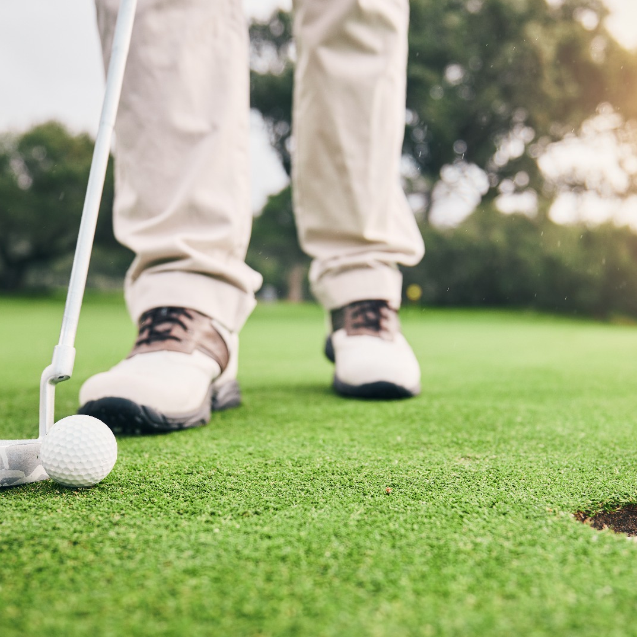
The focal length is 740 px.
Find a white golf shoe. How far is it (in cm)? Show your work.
Position in the image: (166, 375)
Endpoints: (80, 414), (236, 338)
Size in pixels = √((236 - 80)² + (414 - 338)²) = 174 px
Real size ≈ 16.2 cm
Distance = focal length · real size / size in pixels = 740 · 16.2 / 174 = 68.9 cm
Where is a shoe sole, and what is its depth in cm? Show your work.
Position in the image: (152, 417)
Endpoints: (79, 414), (239, 404)
Size in pixels = √((239 - 79)² + (414 - 404)²) = 160 px
Real size ≈ 14.0 cm
Distance = focal length · real size / size in pixels = 740 · 14.0 / 160 = 64.8 cm
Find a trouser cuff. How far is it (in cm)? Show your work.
Position in the image: (190, 296)
Endpoints: (126, 287), (254, 305)
Size in pixels = √((254 - 126)² + (305 - 287)²) = 129 px
Real size ≈ 13.4 cm
Distance = focal length · real size / size in pixels = 740 · 13.4 / 129 = 76.9 cm
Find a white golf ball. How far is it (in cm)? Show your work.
Position in the image: (79, 451)
Endpoints: (43, 461), (117, 441)
Size in pixels = √((117 - 43)² + (461 - 441)²) = 77 px
Real size ≈ 5.0 cm
Distance = focal length · real size / size in pixels = 740 · 5.0 / 77 = 48.1 cm
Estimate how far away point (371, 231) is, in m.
0.913
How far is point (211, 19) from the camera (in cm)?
76.3
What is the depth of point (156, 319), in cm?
74.0
